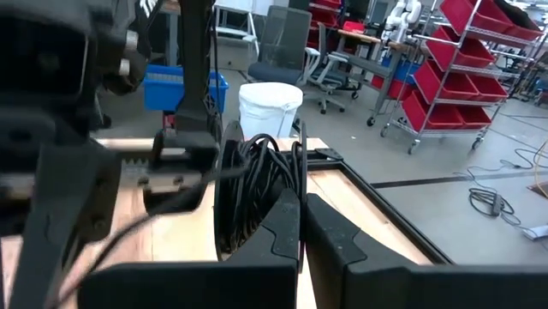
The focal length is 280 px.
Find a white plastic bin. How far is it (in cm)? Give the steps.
Location: (271, 99)
Edges: (240, 110), (296, 109)
Size in the image = √((296 - 240)² + (110 - 109)²) = 56 px
Physical size ≈ 37.1 cm
Depth = focal length · physical size / size in the image = 280 · 37.1 / 56 = 185.5 cm
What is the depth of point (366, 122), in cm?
350.6
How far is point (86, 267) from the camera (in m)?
0.365
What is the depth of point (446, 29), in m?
2.648
